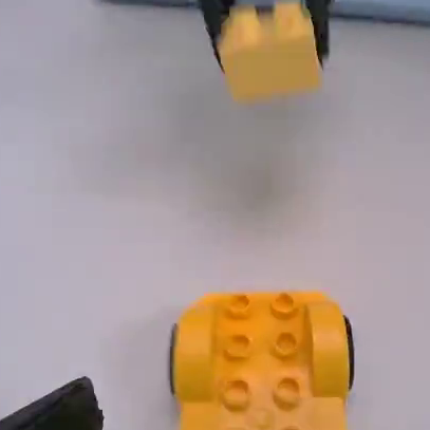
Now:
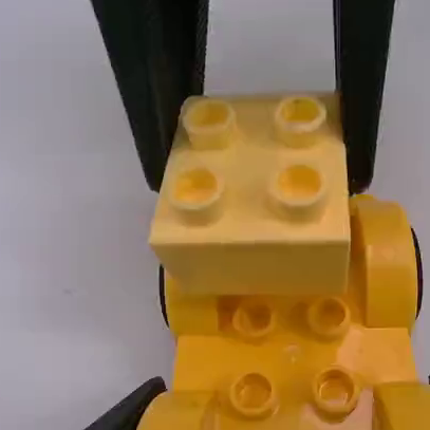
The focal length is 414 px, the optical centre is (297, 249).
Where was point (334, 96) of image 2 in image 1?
moved
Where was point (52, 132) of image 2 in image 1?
[128, 213]
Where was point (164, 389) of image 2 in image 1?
on the gripper
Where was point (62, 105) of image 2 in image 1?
[135, 189]
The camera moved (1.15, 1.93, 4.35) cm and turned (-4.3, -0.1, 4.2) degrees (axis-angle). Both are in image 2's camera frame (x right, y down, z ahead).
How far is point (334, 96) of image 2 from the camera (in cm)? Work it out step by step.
Same point in image 1: it moved, so can't triangulate
Depth ≈ 8.1 cm
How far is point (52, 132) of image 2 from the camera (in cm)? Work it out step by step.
Same point in image 1: (128, 213)
Lens distortion: small
Without the rotation = (128, 213) rotated by (4.3, 0.1, -4.2) degrees = (124, 194)
Parallax in x = 124 − 52 = 72 px
Pixels from centre = 124 − 297 = -173 px
Depth = (focal length × move right − pixels from centre × move ahead) / parallax = (414 × 1.15 − (-173) × 4.35) / 72 = (476.1 − (-752.55)) / 72 = 1228.65 / 72 = 17.1 cm
